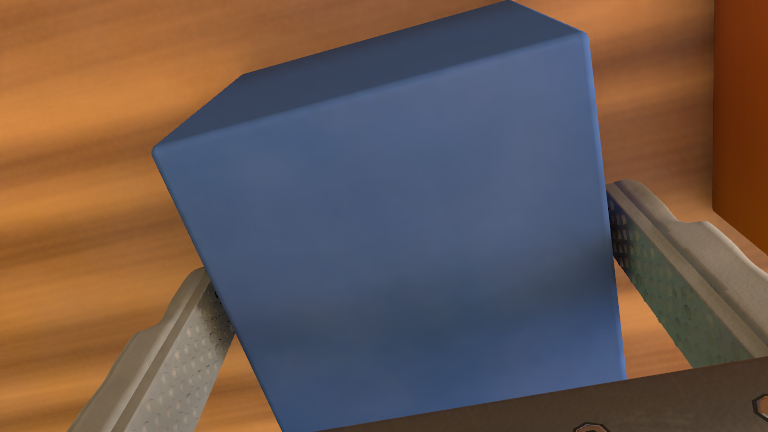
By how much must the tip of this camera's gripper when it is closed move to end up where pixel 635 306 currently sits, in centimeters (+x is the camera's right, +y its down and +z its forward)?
(10.1, 2.8, 7.7)

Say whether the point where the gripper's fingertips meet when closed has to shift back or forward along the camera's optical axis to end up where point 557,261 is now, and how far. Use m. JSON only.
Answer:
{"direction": "back", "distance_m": 0.028}

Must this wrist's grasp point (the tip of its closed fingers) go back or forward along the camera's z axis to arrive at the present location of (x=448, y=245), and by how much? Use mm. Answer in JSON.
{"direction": "back", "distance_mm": 30}

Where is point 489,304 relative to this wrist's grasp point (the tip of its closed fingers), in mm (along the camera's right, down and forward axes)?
(19, 11, -22)

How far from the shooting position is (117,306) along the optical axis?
9.68 inches

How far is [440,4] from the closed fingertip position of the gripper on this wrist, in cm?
8.8

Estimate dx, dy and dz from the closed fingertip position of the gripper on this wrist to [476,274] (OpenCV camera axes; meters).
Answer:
(0.015, 0.003, -0.026)

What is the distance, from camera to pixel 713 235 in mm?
118

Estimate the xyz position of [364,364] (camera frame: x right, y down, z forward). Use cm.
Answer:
(-0.5, 4.0, 15.1)

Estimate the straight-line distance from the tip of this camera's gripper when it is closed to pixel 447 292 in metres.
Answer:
0.026

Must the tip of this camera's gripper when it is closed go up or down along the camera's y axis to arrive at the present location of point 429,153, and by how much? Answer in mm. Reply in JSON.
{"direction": "up", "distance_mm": 25}

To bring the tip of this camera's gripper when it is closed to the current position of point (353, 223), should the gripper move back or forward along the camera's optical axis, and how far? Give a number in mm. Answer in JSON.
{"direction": "back", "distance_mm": 32}

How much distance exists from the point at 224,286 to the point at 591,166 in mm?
93

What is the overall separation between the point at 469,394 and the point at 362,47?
110 millimetres

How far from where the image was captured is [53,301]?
24.5 centimetres

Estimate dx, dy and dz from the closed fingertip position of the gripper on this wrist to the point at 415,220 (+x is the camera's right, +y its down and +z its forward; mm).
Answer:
(0, -10, -32)

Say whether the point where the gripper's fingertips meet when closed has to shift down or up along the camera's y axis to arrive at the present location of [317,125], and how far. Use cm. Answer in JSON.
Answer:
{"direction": "up", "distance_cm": 3.1}

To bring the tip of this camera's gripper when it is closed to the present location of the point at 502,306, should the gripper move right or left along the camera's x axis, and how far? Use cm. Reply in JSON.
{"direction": "right", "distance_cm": 2.3}

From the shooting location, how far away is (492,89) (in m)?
0.118

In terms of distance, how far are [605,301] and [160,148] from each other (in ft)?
0.372
